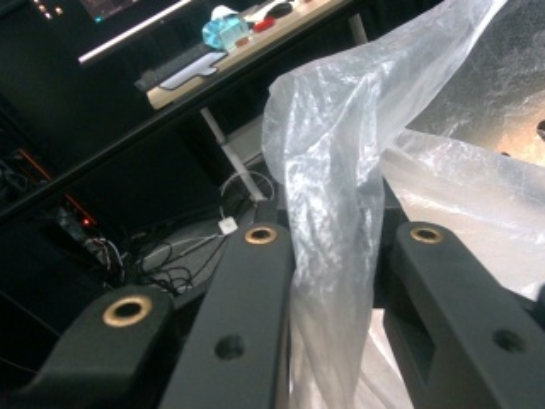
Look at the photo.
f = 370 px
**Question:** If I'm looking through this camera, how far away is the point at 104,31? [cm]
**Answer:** 124.4

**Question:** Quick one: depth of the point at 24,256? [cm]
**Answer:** 116.6

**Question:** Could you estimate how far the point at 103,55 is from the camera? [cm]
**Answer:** 124.7

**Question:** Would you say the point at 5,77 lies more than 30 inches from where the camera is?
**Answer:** yes

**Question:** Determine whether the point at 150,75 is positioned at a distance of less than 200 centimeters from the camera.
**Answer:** yes

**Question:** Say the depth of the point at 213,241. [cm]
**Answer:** 172.3

